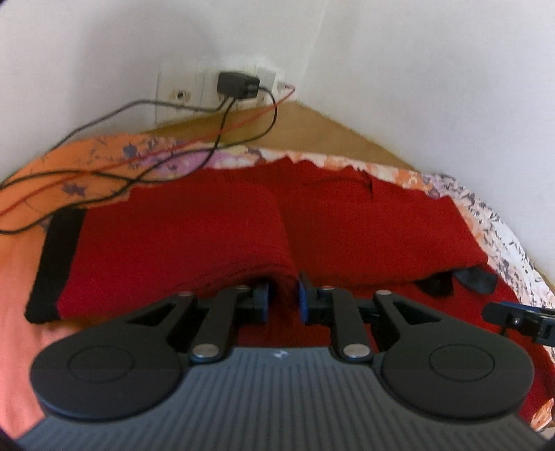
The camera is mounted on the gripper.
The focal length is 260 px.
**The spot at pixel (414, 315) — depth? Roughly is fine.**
The depth is 3 in.

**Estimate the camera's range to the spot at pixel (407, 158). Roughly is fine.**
It's roughly 23 in from the lens.

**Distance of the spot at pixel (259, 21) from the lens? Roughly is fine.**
Roughly 15 in from the viewpoint.

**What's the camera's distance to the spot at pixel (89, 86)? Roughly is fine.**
About 9 in.

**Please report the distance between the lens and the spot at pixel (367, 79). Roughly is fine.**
It's about 21 in away.

